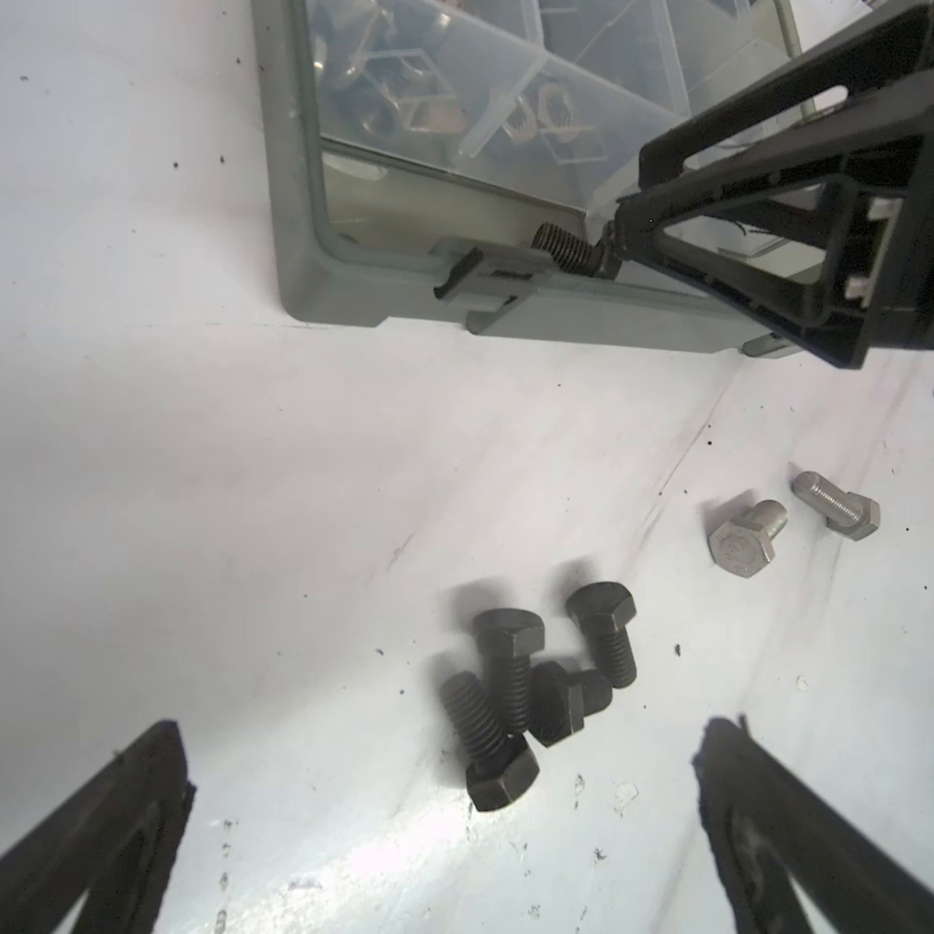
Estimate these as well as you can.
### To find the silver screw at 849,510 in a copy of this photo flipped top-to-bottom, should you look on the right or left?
right

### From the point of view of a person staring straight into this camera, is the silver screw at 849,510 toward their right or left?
left

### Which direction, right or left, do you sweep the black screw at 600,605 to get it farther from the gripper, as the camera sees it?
right

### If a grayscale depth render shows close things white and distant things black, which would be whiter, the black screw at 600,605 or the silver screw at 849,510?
the black screw

